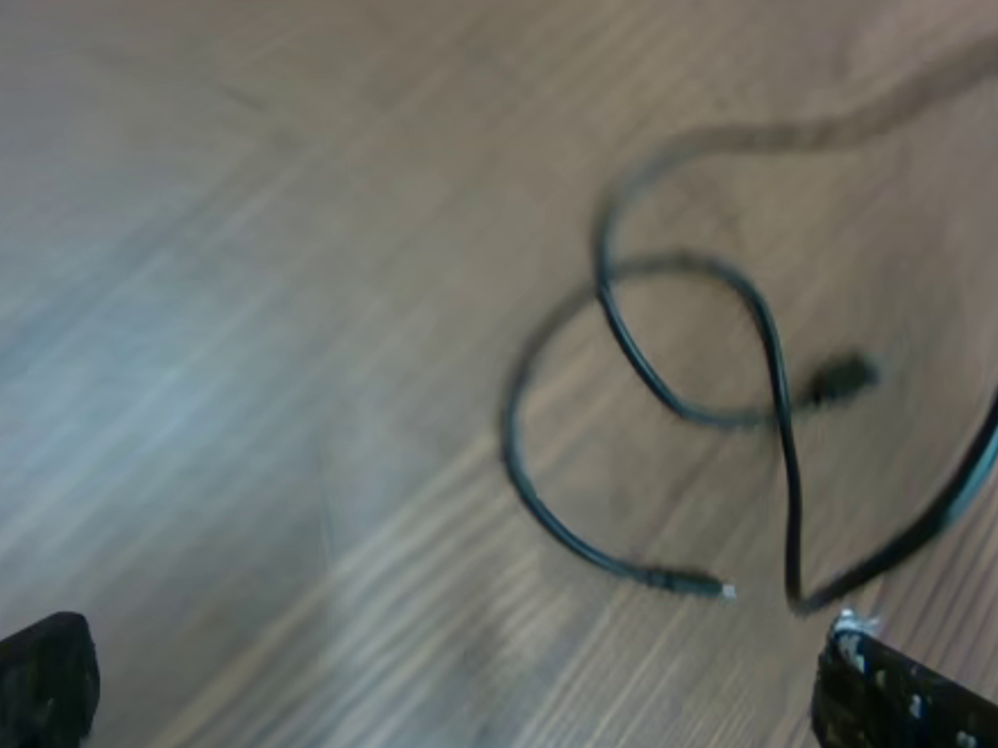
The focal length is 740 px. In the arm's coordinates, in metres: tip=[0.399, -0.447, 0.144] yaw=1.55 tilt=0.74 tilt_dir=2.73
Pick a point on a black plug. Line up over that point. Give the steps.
Black plug: at (844, 376)
Where the gripper would land: (304, 601)
Gap right in the image ~ 0.227 m
Gap up in the image ~ 0.095 m
Image right, in the arm's axes = (cos(yaw), sin(yaw)) = (cos(1.55), sin(1.55)) = (0.021, 1.000)
Image up, in the arm's axes = (-sin(yaw), cos(yaw)) = (-1.000, 0.021)
Move = gap right * image right + gap up * image up = 0.227 * (0.021, 1.000) + 0.095 * (-1.000, 0.021) = (-0.090, 0.229) m
Goal = tip + move = (0.399, -0.447) + (-0.090, 0.229) = (0.309, -0.218) m
Distance to move = sqrt((-0.090)**2 + 0.229**2) = 0.246 m
Lined up before moving (within 0.02 m)? 0.246 >= 0.02, so no
